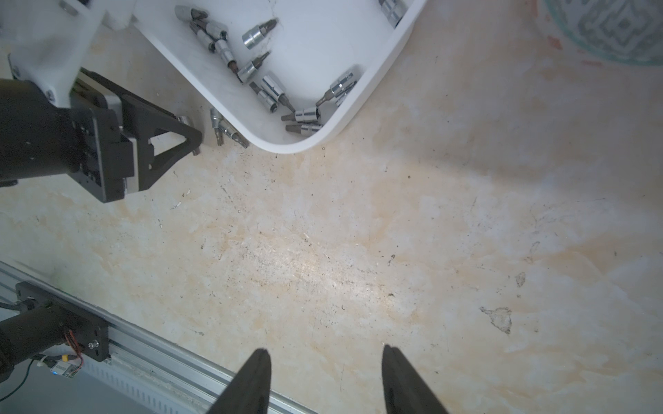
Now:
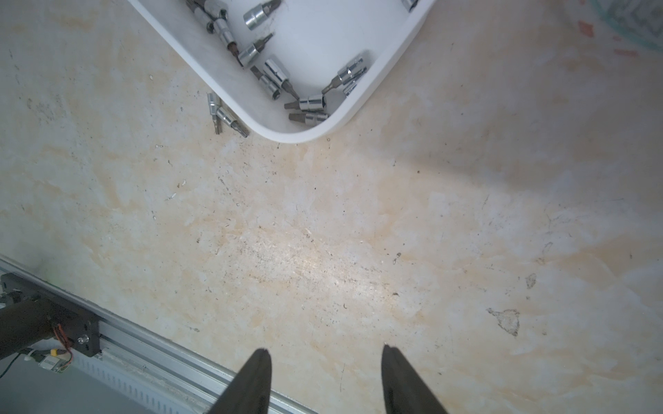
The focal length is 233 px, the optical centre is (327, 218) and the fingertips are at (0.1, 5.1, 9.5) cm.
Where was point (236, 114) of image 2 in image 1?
[235, 127]
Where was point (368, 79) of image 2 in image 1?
[357, 91]
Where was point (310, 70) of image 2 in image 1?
[304, 85]
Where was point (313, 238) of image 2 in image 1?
[311, 242]
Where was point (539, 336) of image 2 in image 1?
[531, 333]
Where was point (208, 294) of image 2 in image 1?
[212, 298]
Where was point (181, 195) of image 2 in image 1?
[186, 204]
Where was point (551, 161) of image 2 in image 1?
[534, 163]
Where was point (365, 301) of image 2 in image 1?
[362, 302]
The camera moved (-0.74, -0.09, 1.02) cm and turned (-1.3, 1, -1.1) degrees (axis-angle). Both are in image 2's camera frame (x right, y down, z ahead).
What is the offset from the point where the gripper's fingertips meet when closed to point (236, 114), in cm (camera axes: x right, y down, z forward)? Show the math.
In image 1: (235, 127)
Lens distortion: small
With the camera's turn undone = (235, 127) rotated by (1.3, -1, 1.1) degrees = (231, 118)
Parallax in x = 231 - 236 = -5 px, too small to triangulate
Depth ≈ 22.9 cm
Right of the camera ≈ -9.0 cm
Down from the camera ≈ -9.6 cm
Offset = (right, down, depth) - fingertips = (-9.0, -9.6, 22.9) - (0.1, 5.1, 9.5) = (-9.1, -14.7, 13.4) cm
Between the fingers? no
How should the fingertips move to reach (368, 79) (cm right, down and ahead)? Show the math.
In image 1: (357, 91)
Lens distortion: small, but non-square pixels can throw off triangulation
Depth ≈ 13.2 cm
Right of the camera ≈ 2.4 cm
Down from the camera ≈ -7.4 cm
Offset = (right, down, depth) - fingertips = (2.4, -7.4, 13.2) - (0.1, 5.1, 9.5) = (2.3, -12.5, 3.7) cm
Between the fingers? no
